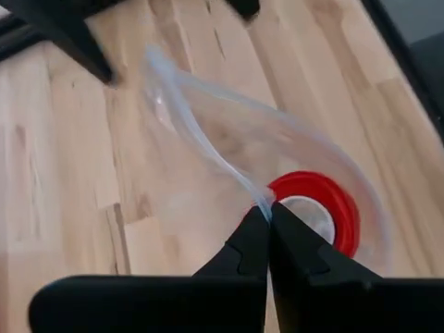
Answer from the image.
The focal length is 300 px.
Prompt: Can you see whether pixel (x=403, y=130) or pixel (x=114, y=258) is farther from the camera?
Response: pixel (x=114, y=258)

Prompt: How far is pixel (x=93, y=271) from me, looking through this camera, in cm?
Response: 36.7 centimeters

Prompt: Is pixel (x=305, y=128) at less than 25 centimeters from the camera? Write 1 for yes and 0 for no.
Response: 0

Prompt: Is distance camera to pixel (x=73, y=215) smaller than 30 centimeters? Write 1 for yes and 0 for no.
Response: 0

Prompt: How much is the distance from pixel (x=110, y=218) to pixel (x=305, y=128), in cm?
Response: 26.2 centimeters

